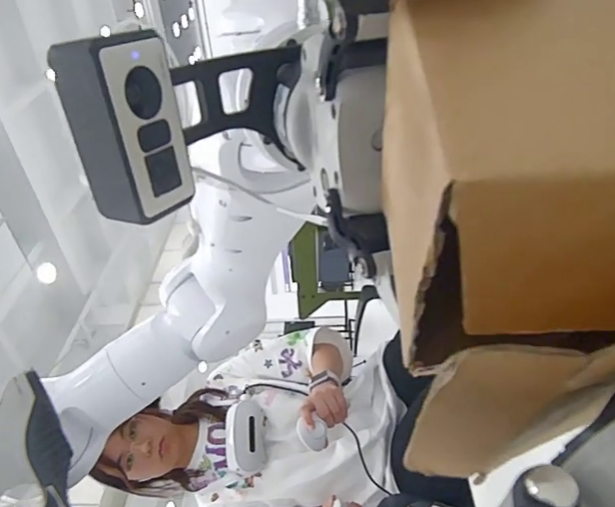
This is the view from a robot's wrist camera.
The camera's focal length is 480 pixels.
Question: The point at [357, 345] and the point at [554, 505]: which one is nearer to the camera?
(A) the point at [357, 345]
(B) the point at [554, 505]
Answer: (B) the point at [554, 505]

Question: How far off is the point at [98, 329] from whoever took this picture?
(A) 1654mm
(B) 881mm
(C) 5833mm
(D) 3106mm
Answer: (C) 5833mm

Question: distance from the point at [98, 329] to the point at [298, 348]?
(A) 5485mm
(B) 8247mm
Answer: (A) 5485mm

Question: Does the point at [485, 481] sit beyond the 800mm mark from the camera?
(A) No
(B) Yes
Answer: (A) No

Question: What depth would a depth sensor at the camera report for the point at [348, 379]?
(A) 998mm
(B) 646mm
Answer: (A) 998mm

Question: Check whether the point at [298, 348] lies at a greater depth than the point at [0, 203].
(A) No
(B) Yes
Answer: (A) No

